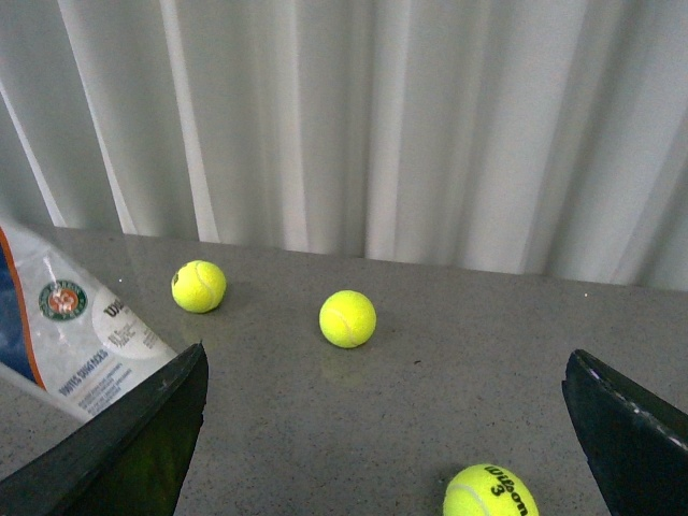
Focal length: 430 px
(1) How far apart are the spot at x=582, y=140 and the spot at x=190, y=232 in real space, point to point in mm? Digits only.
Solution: 635
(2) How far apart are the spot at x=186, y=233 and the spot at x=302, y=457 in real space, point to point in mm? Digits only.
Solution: 500
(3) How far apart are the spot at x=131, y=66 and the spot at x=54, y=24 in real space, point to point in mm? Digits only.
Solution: 104
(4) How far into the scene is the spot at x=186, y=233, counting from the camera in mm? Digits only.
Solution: 761
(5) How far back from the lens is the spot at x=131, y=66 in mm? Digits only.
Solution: 609
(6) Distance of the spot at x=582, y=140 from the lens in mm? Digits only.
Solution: 591
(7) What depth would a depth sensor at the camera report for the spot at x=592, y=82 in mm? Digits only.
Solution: 546
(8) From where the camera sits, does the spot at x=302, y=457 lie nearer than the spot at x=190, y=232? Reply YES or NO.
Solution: YES
